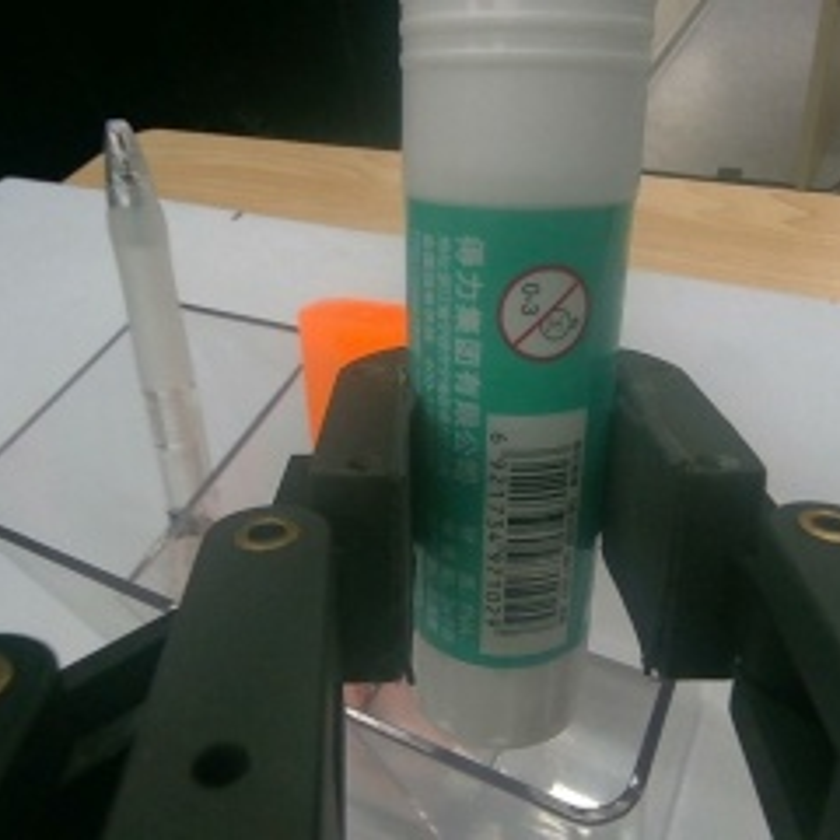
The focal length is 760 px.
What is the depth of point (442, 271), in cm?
8.6
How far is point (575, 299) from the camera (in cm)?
8.5
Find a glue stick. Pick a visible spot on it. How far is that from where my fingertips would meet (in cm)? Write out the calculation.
Where the fingertips would meet: at (510, 464), depth ~ 11.2 cm
Glue stick: at (516, 264), depth ~ 8.3 cm
Forward = object depth - fingertip depth = 8.3 - 11.2 = -2.9 cm
Right of the fingertips ~ -0.2 cm
Down from the fingertips ~ -2.3 cm
Straight-line distance = sqrt(forward**2 + right**2 + down**2) = sqrt((-2.9)**2 + (-0.2)**2 + (-2.3)**2) = 3.7 cm
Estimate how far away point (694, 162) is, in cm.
162.4
